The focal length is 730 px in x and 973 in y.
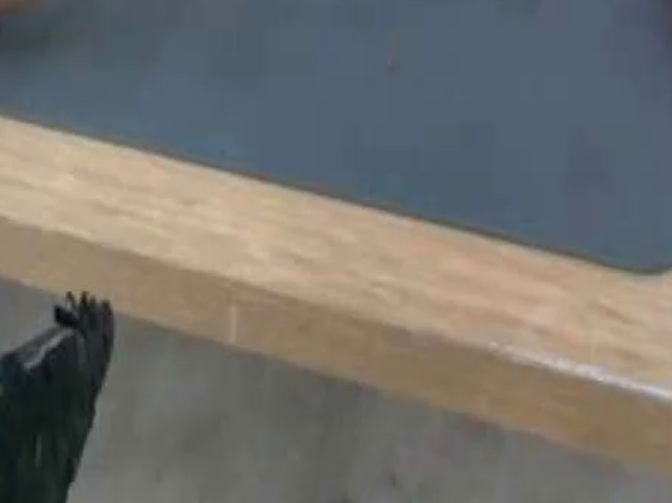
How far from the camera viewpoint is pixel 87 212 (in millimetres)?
188

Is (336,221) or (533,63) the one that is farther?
(533,63)

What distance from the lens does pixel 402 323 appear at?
169 mm

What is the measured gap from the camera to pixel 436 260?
17.9 cm

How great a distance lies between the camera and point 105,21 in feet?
0.74

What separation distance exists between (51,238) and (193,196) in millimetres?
37

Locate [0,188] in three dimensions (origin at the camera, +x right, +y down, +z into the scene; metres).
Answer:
(-0.087, -0.012, 0.192)

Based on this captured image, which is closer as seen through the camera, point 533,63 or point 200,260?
point 200,260

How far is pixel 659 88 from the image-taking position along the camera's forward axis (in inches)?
8.37

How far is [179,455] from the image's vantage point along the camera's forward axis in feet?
3.25

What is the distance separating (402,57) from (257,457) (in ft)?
2.73

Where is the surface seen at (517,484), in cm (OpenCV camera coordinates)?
(25.6, 24.6, 99.9)

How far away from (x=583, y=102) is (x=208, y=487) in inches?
33.18

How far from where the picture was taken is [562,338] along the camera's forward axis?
166mm

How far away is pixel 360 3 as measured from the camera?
23.2cm

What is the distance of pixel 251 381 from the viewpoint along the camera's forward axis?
1.07 metres

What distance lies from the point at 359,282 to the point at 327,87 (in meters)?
0.06

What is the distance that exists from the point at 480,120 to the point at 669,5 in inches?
3.12

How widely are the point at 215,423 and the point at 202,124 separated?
2.809ft

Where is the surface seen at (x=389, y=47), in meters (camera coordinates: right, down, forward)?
(0.016, -0.045, 0.221)

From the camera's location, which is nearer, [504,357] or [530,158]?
[504,357]
